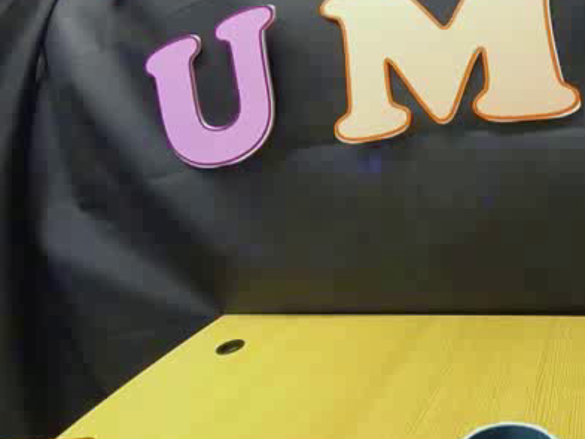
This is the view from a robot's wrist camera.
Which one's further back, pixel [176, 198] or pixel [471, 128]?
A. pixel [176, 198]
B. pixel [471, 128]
A. pixel [176, 198]

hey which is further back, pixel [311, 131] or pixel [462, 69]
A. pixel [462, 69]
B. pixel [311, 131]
B. pixel [311, 131]

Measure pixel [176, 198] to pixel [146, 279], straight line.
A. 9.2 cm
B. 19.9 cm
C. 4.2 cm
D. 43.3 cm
B. 19.9 cm

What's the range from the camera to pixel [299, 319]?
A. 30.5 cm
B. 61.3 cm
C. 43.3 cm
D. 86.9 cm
D. 86.9 cm

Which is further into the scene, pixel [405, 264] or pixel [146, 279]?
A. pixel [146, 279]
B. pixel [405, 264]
A. pixel [146, 279]

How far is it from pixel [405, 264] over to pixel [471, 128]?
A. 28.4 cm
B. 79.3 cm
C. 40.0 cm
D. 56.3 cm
A. 28.4 cm

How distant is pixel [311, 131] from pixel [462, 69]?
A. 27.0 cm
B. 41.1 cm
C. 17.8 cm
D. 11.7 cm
A. 27.0 cm

